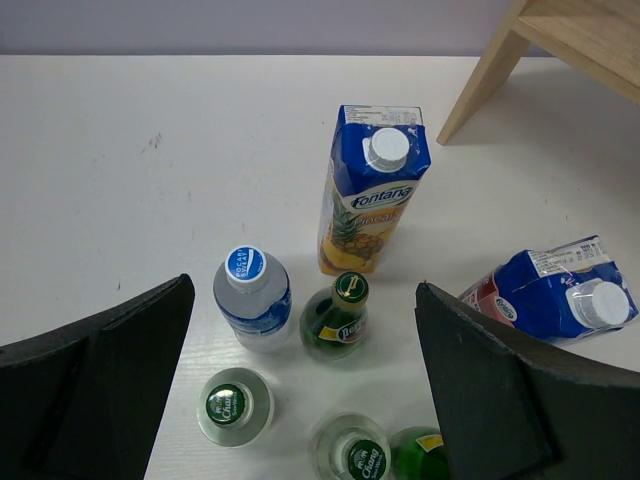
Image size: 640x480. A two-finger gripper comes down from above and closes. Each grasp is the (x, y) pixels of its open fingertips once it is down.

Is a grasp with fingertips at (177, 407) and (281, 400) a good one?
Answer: Yes

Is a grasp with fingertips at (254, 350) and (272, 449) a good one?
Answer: No

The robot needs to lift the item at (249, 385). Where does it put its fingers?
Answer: [[223, 358], [240, 458]]

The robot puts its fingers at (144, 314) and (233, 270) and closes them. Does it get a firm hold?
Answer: No

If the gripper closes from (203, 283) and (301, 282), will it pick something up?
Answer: Yes

